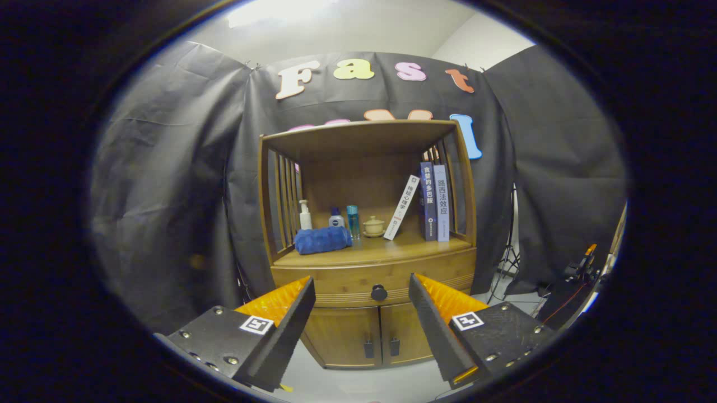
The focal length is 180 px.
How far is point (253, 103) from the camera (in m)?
0.722
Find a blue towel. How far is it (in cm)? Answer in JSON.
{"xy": [315, 241], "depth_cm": 50.7}
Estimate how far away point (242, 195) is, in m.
0.714
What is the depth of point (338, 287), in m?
0.407
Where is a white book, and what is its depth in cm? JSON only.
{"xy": [411, 185], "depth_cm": 58.3}
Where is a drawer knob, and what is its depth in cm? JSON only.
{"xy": [379, 293], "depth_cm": 38.8}
